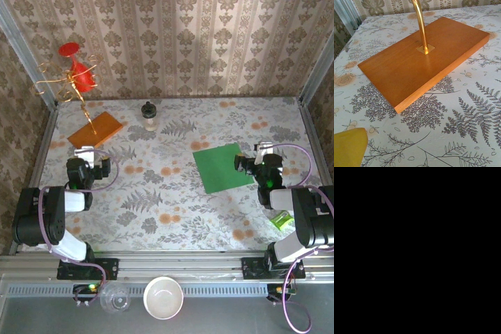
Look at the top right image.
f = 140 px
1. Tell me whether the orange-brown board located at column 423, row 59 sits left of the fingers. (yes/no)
Yes
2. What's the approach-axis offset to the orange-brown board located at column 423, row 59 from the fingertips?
0.153 m
